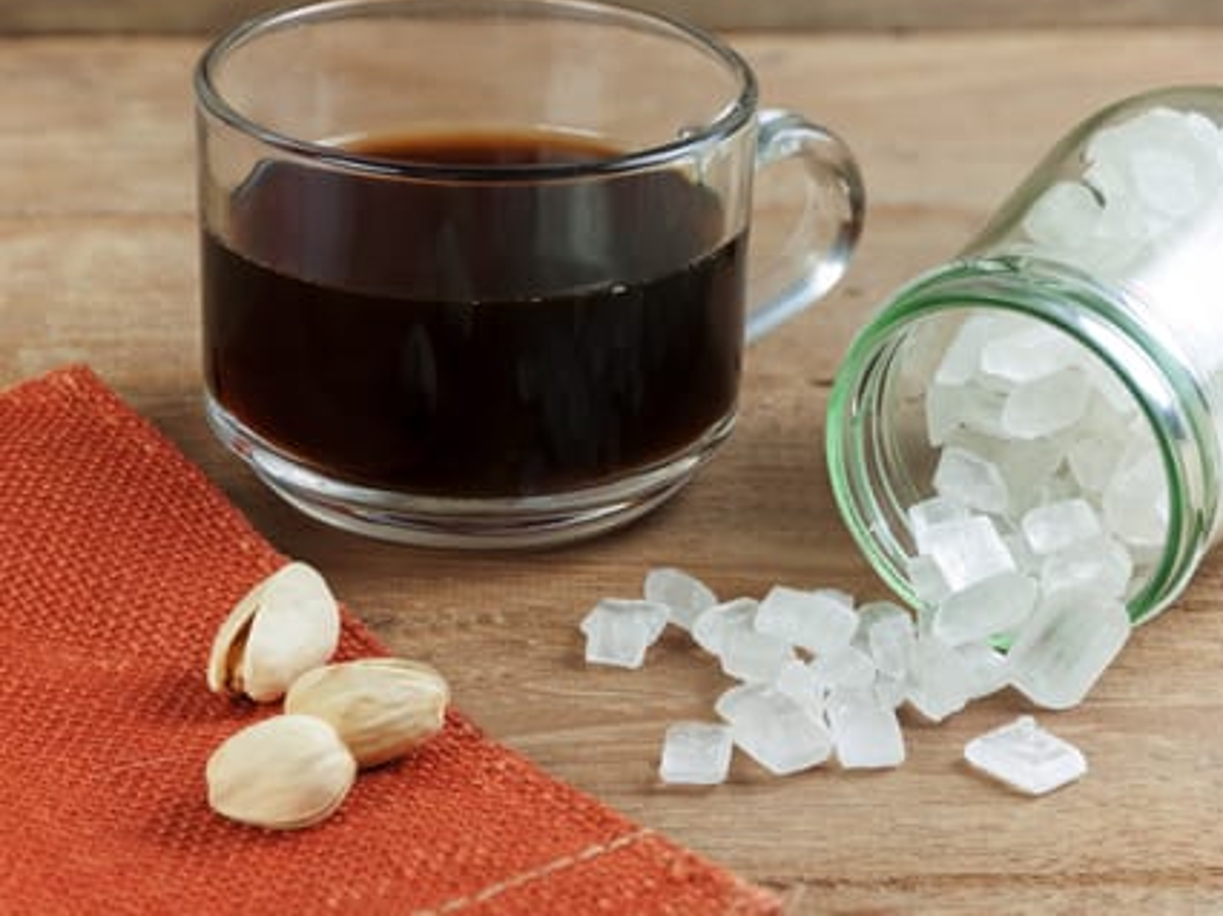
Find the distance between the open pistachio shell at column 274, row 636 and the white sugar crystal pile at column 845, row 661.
78 millimetres
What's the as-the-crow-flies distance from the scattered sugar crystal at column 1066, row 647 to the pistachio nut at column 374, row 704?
95 millimetres
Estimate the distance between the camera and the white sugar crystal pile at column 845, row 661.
521 millimetres
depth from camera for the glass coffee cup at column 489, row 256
517 millimetres
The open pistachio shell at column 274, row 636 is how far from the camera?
500 millimetres
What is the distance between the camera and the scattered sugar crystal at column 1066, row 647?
516 millimetres
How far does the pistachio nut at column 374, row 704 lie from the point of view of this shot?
488 millimetres
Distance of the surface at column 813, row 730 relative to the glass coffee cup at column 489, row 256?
77 millimetres
